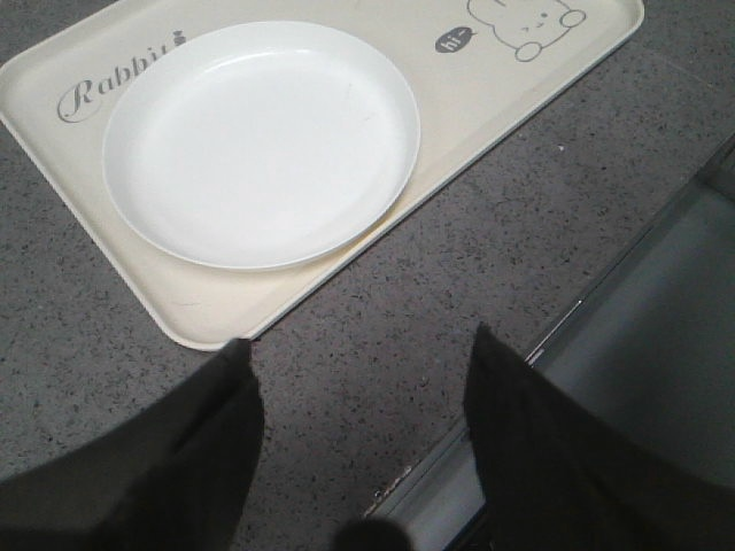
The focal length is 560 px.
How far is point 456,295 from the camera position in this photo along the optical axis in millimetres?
298

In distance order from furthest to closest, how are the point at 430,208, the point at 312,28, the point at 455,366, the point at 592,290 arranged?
1. the point at 312,28
2. the point at 430,208
3. the point at 592,290
4. the point at 455,366

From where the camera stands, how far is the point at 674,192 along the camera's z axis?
1.064ft

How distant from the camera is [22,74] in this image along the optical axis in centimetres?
38.4

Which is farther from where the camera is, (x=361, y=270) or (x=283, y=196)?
(x=283, y=196)

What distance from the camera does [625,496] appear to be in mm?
67

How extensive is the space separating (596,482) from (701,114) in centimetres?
35.0

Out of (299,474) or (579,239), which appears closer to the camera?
(299,474)

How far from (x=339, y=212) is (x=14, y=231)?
0.620ft

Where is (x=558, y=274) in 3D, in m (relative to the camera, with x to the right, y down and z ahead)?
(0.102, 0.013, 0.301)

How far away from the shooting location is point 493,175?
335 mm

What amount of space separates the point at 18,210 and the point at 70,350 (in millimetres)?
103

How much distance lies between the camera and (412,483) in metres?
0.254

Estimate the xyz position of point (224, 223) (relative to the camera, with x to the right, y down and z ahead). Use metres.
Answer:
(-0.082, -0.015, 0.320)

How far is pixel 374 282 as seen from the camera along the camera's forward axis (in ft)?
0.994

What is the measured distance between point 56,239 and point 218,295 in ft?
0.347

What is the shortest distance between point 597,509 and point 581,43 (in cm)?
37.5

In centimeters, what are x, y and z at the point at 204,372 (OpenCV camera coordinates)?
(-2.8, 2.1, 9.8)

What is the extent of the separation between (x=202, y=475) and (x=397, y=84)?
30.1 centimetres

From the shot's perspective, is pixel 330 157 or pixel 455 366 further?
pixel 330 157

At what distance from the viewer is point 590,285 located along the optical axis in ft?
0.982

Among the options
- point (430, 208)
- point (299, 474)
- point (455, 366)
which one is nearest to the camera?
point (299, 474)

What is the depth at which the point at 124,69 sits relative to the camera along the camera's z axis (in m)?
0.389
